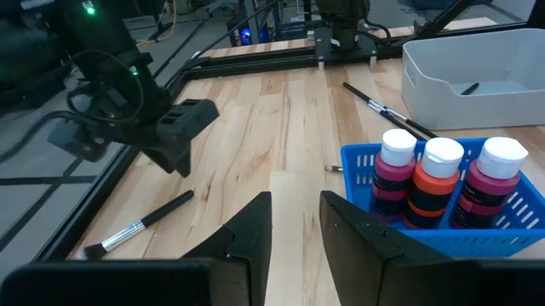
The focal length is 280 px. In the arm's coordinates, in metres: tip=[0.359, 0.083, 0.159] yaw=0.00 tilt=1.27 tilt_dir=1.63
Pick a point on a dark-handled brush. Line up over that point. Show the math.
Dark-handled brush: pixel (95, 251)
Where the gripper would land: below the picture
Offset right in the picture ≈ -0.237 m
Offset up in the picture ≈ 0.099 m
Picture right, in the arm's axes = (cos(yaw), sin(yaw)) = (cos(0.00), sin(0.00)) = (1.000, 0.000)
Picture up, in the arm's axes = (-sin(yaw), cos(yaw)) = (0.000, 1.000)
Move = offset right · picture right + offset up · picture up = -0.237 · (1.000, 0.000) + 0.099 · (0.000, 1.000) = (-0.237, 0.099) m
Goal = tip + move = (0.359, 0.083) + (-0.237, 0.099) = (0.122, 0.182) m
Distance to move = √((-0.237)² + 0.099²) = 0.257 m
Lined up already (within 0.02 m)? 0.257 ≥ 0.02, so no
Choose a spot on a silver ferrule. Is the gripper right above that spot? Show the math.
Silver ferrule: pixel (137, 226)
Where the gripper would land: below the picture
Offset right in the picture ≈ -0.205 m
Offset up in the picture ≈ 0.133 m
Picture right, in the arm's axes = (cos(yaw), sin(yaw)) = (cos(0.00), sin(0.00)) = (1.000, 0.000)
Picture up, in the arm's axes = (-sin(yaw), cos(yaw)) = (0.000, 1.000)
Move = offset right · picture right + offset up · picture up = -0.205 · (1.000, 0.000) + 0.133 · (0.000, 1.000) = (-0.205, 0.133) m
Goal = tip + move = (0.359, 0.083) + (-0.205, 0.133) = (0.154, 0.216) m
Distance to move = √((-0.205)² + 0.133²) = 0.244 m
Lined up (within 0.02 m)? 0.244 ≥ 0.02, so no
